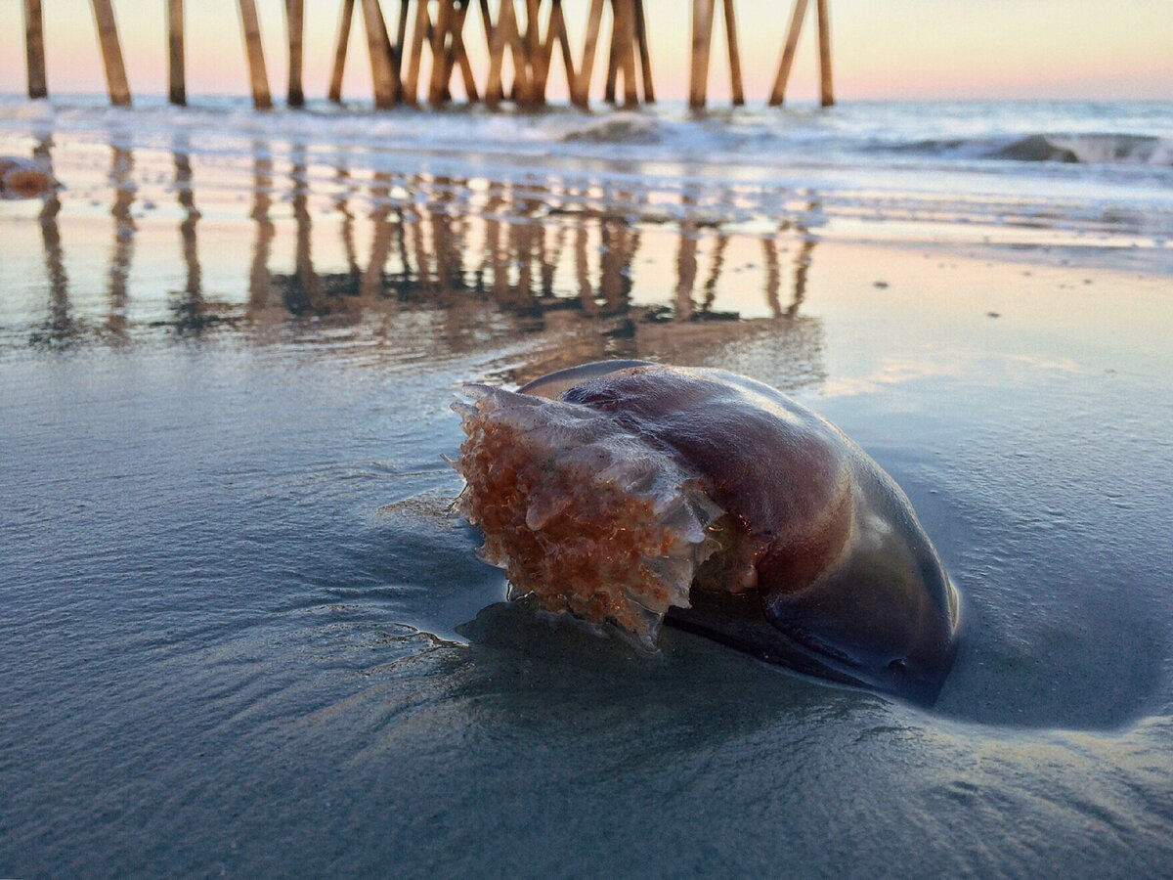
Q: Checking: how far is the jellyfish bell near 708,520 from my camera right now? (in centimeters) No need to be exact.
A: 47
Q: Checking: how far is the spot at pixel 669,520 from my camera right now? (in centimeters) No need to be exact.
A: 45
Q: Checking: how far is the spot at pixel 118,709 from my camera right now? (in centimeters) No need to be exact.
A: 45
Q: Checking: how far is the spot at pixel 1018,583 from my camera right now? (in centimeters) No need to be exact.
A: 53
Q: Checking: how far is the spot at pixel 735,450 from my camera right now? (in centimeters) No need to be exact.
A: 48
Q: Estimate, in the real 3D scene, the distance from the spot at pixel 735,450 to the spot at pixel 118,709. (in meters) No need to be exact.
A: 0.21
